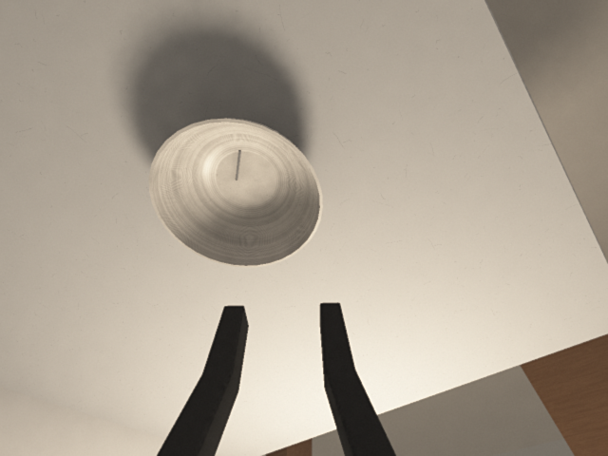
What's the distance from my viewpoint to the bowl located at (232, 207)? Roughly is fine. 37 cm
Give me the direct distance from the surface at (1, 348) to the bowl located at (232, 207). Roughly is fine. 60 cm
Estimate the true distance between the surface at (422, 197) and the surface at (133, 159). Roughly is fine. 35 cm
Who's closer to the camera, the surface at (422, 197) or the surface at (125, 436)? the surface at (422, 197)
How far away from the viewer does the surface at (1, 348) sit? Roughly is fine. 58 cm
Tell me how far it is between the surface at (442, 33) and the surface at (237, 231). Roughly is fine. 30 cm
